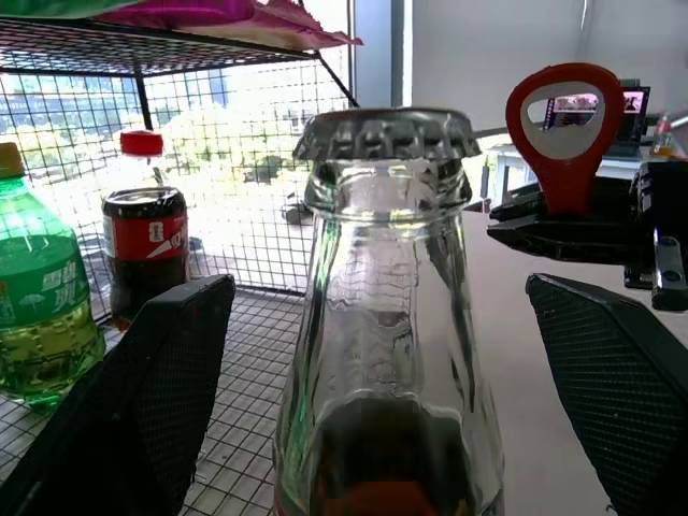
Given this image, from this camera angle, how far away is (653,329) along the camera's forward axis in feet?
0.22

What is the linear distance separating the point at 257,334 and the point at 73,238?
0.14 meters

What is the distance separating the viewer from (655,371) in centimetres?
6.1

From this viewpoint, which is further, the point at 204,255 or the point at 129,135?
the point at 204,255

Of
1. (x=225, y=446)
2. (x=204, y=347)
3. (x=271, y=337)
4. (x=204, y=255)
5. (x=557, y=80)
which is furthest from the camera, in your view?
(x=204, y=255)

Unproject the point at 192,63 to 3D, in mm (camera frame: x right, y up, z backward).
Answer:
(-112, 148, -319)

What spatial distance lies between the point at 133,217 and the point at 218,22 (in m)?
0.16

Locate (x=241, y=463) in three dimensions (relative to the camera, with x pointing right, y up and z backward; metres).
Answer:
(-0.050, -0.100, -0.212)

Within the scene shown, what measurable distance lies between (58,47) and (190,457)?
0.24 metres

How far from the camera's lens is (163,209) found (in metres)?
0.29

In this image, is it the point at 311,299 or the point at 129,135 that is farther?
the point at 129,135

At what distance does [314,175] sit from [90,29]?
15.0cm

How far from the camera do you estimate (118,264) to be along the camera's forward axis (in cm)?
29.5

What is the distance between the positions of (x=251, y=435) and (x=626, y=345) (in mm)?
202

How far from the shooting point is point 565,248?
0.700 ft

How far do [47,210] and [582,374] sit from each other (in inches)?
10.42

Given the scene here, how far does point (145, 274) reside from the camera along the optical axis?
298 millimetres

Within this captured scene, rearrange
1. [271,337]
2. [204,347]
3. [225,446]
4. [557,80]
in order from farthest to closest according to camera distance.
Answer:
[271,337] > [225,446] > [557,80] > [204,347]

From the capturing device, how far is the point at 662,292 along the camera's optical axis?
162 millimetres

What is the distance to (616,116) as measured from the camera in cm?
17.8

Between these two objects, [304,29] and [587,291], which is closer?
[587,291]

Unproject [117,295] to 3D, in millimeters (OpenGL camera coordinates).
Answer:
(-162, -24, -308)

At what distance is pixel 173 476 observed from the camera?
0.220 feet
